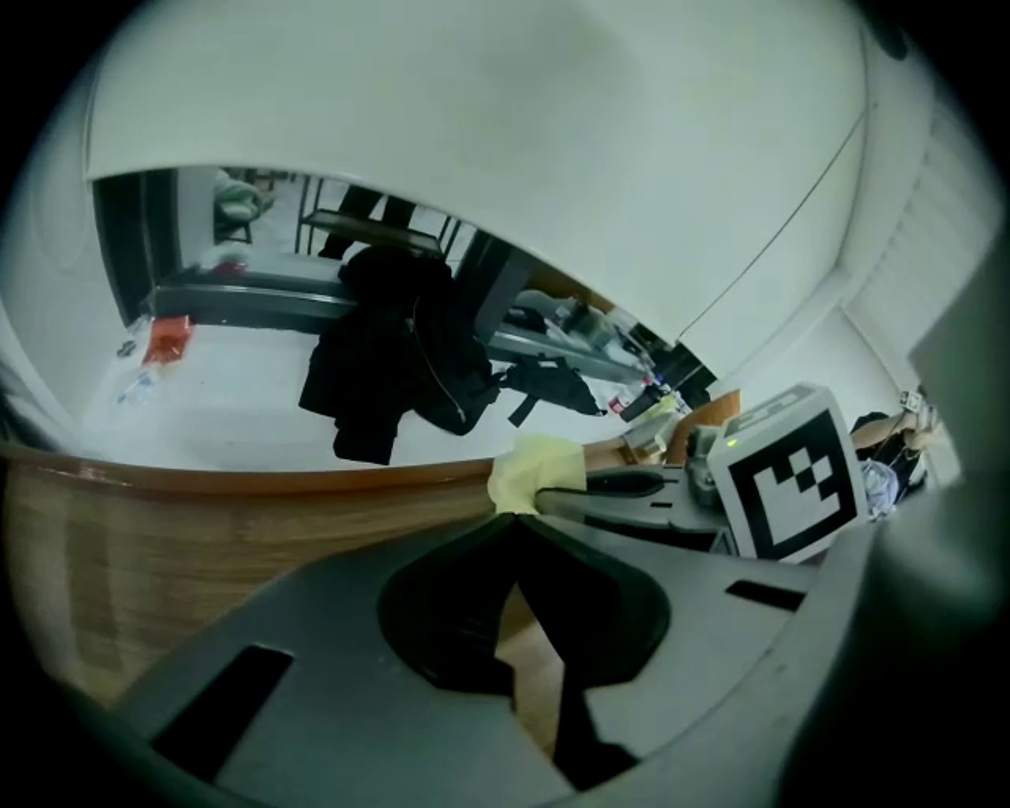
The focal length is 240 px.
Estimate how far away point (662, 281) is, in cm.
57.8
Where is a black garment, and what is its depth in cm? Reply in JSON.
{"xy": [404, 352], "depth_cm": 44.6}
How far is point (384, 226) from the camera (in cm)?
96.5
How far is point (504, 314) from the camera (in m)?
0.581
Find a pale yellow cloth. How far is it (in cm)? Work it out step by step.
Position in the image: (542, 461)
Edges: (491, 473), (584, 473)
Span in the image = 584 - 491 = 93 px
True span ≈ 7.0 cm
Depth = focal length * true span / span in the image = 240 * 7.0 / 93 = 18.1 cm
